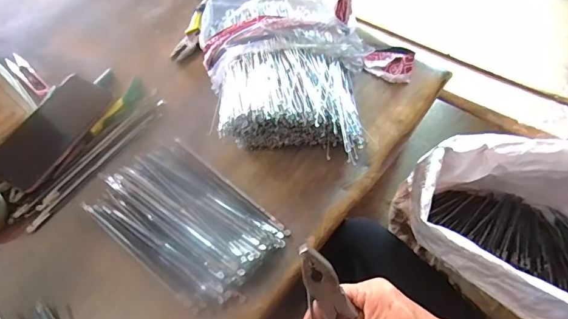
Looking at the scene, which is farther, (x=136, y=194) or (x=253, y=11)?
(x=253, y=11)

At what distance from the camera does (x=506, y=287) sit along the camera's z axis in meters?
0.47

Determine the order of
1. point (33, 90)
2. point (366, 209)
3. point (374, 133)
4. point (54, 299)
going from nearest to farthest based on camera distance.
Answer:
point (54, 299)
point (374, 133)
point (33, 90)
point (366, 209)

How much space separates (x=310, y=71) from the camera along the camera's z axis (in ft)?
1.57

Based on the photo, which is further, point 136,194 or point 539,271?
point 539,271

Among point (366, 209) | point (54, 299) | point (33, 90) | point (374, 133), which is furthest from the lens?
point (366, 209)

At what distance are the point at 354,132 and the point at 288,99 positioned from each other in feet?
0.27

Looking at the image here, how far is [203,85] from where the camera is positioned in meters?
0.56

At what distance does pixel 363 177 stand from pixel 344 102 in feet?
0.30

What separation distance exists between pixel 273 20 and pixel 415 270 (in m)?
0.39

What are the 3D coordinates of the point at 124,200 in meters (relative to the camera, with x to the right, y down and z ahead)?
(-0.180, 0.047, 0.474)

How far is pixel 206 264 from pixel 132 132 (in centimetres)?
20.5

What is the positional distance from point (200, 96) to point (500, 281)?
1.446 feet

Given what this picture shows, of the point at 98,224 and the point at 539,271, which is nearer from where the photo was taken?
the point at 98,224

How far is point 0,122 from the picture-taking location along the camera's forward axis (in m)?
0.51

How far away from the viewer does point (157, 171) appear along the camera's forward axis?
480mm

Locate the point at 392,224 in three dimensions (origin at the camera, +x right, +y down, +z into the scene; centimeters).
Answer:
(18.3, 11.0, 68.2)

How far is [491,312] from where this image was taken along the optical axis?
0.55 metres

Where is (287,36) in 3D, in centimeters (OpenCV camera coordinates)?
(0.4, -14.4, 49.5)

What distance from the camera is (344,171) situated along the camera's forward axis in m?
0.49

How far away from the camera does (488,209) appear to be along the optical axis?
750 millimetres

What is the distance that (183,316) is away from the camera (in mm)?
417

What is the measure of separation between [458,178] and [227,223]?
355 mm
